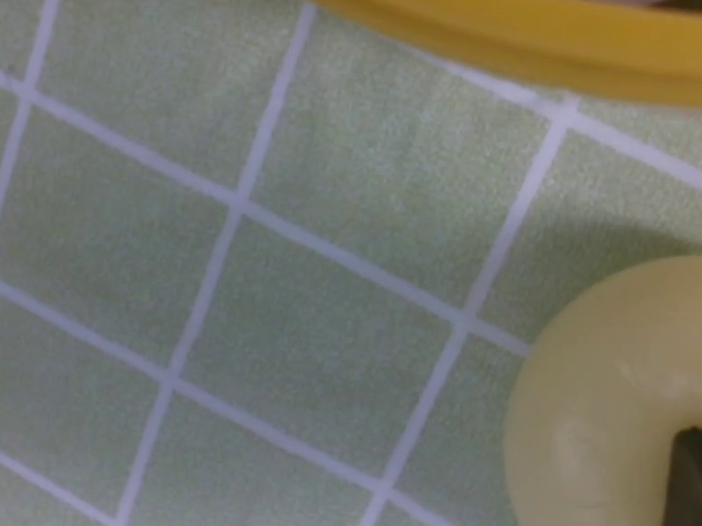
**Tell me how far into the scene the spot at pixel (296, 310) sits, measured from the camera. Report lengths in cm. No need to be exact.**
16 cm or so.

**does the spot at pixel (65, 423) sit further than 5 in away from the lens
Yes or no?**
Yes.

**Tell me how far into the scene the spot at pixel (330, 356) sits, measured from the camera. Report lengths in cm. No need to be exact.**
I'd estimate 16 cm.

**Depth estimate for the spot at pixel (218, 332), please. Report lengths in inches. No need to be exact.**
It's about 6 in away.

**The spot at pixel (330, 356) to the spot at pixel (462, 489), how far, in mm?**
Just about 35 mm.

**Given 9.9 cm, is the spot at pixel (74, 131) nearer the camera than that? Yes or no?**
No.

